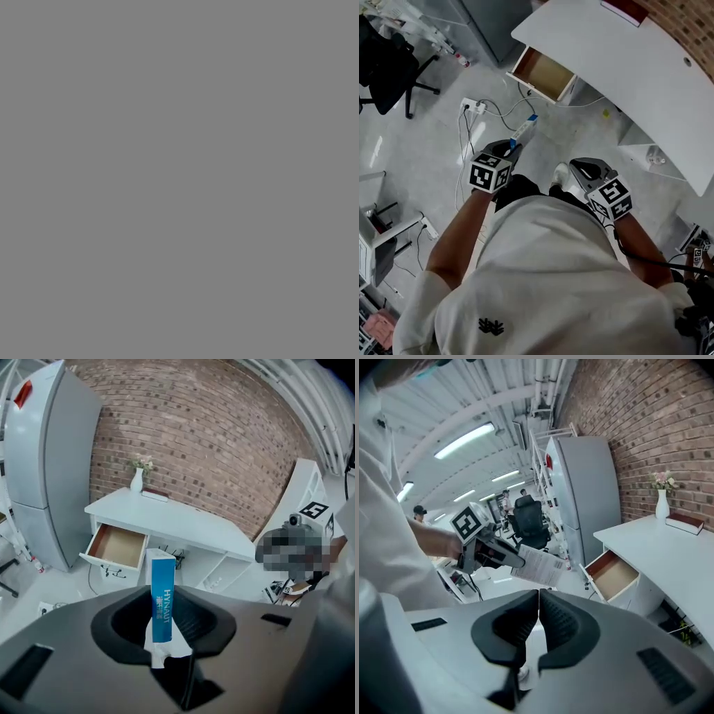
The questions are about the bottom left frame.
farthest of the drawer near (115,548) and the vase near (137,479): vase
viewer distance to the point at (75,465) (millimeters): 492
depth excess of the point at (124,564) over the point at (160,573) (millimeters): 503
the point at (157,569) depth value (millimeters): 88
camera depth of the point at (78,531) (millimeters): 787
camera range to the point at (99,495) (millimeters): 906
